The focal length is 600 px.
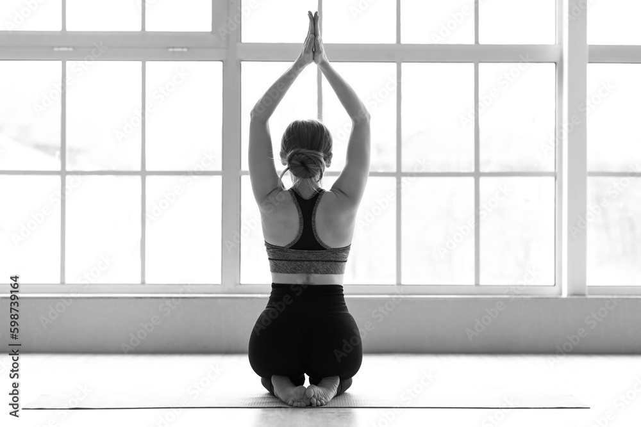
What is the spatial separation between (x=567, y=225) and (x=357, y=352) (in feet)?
6.26

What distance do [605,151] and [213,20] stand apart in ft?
8.26

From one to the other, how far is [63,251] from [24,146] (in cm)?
68

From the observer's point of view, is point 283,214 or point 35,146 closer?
point 283,214

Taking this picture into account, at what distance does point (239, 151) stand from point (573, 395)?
7.16ft

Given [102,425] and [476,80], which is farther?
[476,80]

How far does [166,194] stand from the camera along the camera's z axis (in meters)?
3.59

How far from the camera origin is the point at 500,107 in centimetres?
362

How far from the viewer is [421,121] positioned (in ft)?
11.9

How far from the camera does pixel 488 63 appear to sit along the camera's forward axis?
11.9 ft

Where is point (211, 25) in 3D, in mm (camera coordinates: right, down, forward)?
(-652, -1127, 3586)

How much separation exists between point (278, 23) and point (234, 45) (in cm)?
30

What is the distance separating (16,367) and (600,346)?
10.4 ft

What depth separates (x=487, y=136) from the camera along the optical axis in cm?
362

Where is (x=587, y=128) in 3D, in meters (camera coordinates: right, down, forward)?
(1.62, -0.51, 3.63)

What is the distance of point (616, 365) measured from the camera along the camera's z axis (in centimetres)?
311

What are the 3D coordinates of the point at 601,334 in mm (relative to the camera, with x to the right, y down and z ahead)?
(1630, 703, 3465)

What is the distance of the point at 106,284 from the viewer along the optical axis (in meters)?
3.56

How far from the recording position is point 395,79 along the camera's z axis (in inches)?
142

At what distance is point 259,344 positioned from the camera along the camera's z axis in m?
2.21

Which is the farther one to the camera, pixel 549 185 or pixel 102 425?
pixel 549 185
